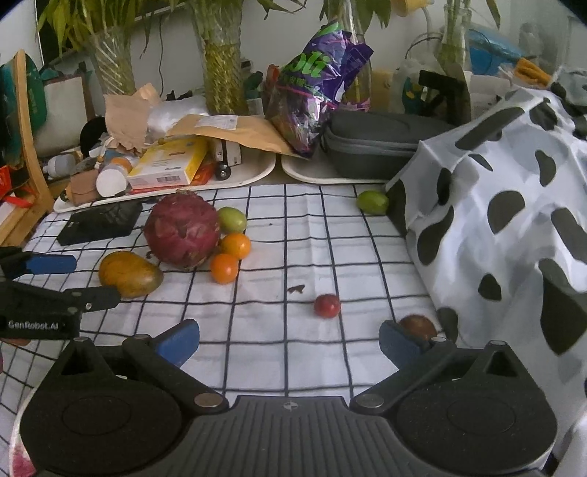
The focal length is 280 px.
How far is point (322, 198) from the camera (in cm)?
34.3
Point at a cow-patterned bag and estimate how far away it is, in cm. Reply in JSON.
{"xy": [488, 207], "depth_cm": 21.2}
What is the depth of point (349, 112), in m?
0.368
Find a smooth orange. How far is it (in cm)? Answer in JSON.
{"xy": [223, 265], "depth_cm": 25.0}
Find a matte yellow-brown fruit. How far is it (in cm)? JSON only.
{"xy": [125, 270], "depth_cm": 23.3}
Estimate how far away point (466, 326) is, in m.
0.197
